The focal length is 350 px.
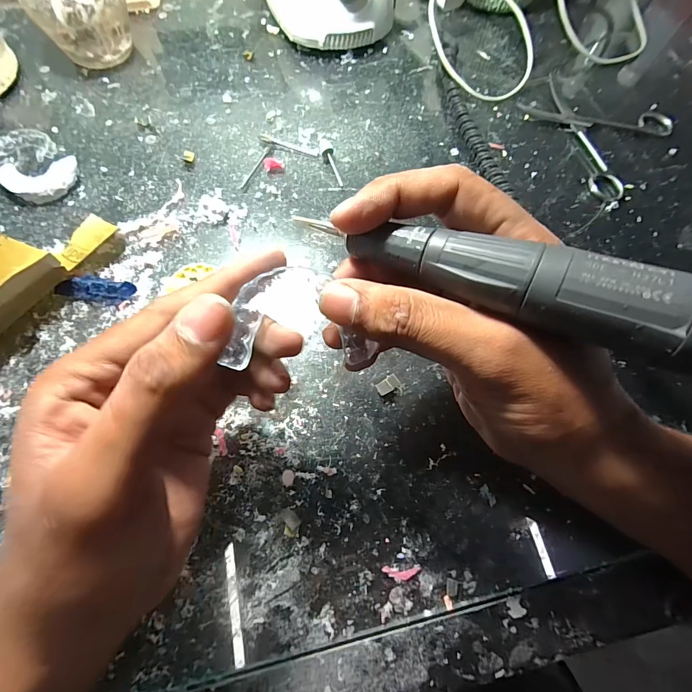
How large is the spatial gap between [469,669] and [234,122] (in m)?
0.408

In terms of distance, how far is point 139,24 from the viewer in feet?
1.100

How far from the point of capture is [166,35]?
334 millimetres

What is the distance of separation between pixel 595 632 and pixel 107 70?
1.787ft

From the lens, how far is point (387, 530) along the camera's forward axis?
199 millimetres

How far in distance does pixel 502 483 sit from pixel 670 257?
228 mm

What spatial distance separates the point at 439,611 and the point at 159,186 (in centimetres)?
34.1

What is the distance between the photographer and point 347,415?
21.8cm

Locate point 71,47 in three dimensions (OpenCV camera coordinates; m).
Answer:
(-0.232, -0.252, 0.297)

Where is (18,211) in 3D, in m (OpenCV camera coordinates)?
(-0.240, -0.099, 0.258)

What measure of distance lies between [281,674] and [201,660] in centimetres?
4.0

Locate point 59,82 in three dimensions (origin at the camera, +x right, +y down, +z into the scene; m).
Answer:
(-0.249, -0.230, 0.306)

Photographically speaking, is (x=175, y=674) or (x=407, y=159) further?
(x=407, y=159)

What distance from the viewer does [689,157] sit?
1.005 ft

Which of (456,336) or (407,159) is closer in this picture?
(456,336)

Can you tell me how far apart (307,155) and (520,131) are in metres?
0.191

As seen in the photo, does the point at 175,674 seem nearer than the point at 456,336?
No

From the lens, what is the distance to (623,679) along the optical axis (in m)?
0.801

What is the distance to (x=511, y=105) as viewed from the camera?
317mm

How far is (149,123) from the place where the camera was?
29.3cm

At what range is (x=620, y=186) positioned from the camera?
0.286 meters

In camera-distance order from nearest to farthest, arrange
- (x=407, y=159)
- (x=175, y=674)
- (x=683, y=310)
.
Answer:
1. (x=683, y=310)
2. (x=175, y=674)
3. (x=407, y=159)

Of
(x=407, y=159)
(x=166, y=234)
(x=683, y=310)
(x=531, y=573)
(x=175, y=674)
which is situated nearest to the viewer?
(x=683, y=310)
